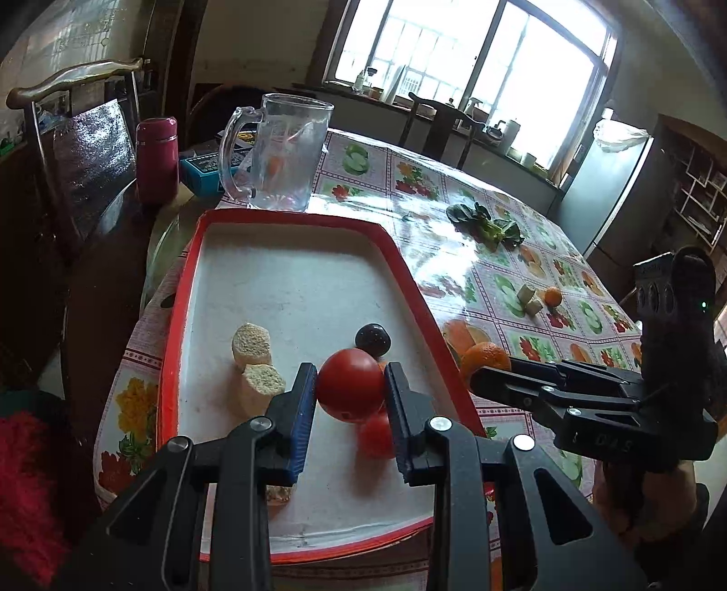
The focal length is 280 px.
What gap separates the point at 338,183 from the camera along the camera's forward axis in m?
0.430

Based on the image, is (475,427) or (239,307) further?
(239,307)

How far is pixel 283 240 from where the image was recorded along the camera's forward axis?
291 millimetres

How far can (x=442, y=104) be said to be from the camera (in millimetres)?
1246

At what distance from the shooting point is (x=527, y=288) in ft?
1.205

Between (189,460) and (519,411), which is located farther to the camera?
(519,411)

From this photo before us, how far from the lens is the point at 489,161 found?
1.515 metres

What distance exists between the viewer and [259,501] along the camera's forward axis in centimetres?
5.1

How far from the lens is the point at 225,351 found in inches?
7.41

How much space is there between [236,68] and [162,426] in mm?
1866

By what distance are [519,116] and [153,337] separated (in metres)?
2.127

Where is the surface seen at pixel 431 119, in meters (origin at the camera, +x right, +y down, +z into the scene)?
(0.400, -0.998, 1.338)

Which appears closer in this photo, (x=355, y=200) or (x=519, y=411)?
(x=519, y=411)

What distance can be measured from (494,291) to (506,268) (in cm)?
9.6

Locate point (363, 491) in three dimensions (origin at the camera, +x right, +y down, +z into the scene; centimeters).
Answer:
(0.2, 12.6, 14.9)

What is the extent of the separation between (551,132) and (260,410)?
224.8 cm

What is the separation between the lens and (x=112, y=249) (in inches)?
9.74

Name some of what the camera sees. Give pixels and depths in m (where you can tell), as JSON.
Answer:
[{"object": "red-rimmed tray", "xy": [290, 223], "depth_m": 0.298}, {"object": "red tomato", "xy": [349, 387], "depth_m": 0.111}, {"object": "clear glass jug", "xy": [279, 151]}, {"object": "maroon flask", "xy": [156, 159], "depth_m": 0.282}, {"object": "small orange", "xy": [552, 296], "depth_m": 0.401}]
